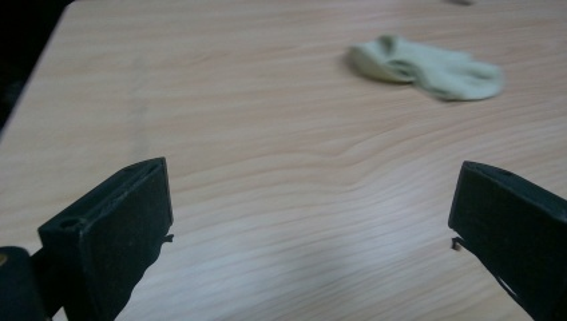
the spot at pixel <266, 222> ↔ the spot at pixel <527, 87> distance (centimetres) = 28.1
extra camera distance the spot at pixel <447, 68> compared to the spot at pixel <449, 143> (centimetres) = 6.4
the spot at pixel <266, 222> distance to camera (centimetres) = 15.1
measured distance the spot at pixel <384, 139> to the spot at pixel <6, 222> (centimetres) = 22.2
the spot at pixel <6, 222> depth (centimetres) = 14.4
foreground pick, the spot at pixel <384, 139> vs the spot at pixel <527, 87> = spot at pixel <384, 139>
